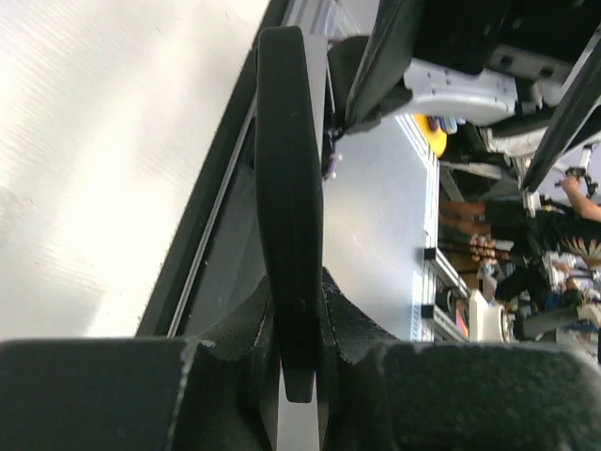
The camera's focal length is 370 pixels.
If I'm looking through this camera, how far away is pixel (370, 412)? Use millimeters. Close to 32 mm.
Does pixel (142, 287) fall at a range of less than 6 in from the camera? no
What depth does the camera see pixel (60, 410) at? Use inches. I'd say 1.2 in.
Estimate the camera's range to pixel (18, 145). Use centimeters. The camera is 23.0 cm from pixel (18, 145).
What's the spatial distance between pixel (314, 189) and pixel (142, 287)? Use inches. About 9.9 in.
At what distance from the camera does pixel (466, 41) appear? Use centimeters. Approximately 19.0 cm.
